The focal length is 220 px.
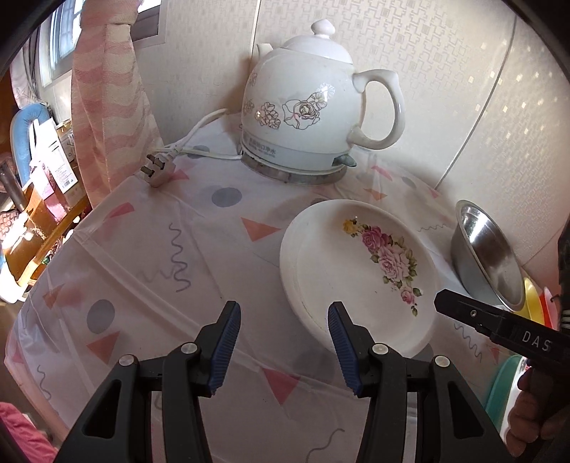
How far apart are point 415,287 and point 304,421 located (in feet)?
0.508

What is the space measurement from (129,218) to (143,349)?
13.2 cm

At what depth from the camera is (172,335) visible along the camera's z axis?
0.432 feet

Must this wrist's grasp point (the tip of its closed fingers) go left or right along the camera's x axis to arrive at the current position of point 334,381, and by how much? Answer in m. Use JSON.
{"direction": "right", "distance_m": 0.037}

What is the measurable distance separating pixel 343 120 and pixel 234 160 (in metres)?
0.142

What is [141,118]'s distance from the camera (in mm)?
288

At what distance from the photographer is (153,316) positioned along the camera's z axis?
0.136 m

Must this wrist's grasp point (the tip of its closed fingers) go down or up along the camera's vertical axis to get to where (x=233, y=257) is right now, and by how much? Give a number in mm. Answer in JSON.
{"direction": "up", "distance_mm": 28}

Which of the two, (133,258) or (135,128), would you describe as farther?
(135,128)

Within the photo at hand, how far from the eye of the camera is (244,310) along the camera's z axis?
153 millimetres

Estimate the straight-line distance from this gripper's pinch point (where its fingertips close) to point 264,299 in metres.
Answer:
0.034

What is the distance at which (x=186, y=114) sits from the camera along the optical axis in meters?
0.391

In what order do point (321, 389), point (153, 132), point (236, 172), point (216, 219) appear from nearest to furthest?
point (321, 389) → point (216, 219) → point (236, 172) → point (153, 132)

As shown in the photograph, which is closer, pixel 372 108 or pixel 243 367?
pixel 243 367

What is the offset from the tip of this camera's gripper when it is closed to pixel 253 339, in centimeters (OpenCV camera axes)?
(-2.1, 2.8, 1.1)

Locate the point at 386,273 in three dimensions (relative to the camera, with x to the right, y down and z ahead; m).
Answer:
(0.098, 0.023, 0.192)

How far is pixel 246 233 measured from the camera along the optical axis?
19.3 centimetres

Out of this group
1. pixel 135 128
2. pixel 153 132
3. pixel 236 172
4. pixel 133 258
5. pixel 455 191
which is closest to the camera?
pixel 133 258

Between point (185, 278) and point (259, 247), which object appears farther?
point (259, 247)

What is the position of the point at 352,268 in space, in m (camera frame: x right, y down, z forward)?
(0.062, 0.017, 0.190)

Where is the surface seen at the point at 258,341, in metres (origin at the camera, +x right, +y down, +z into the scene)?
(-0.018, 0.064, 0.142)

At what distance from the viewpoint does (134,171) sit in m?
0.308

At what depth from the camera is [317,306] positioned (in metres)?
0.164

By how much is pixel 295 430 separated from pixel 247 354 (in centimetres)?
6.4

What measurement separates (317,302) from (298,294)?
27 mm

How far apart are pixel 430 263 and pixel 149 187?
308 mm

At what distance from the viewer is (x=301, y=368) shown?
13.5 centimetres
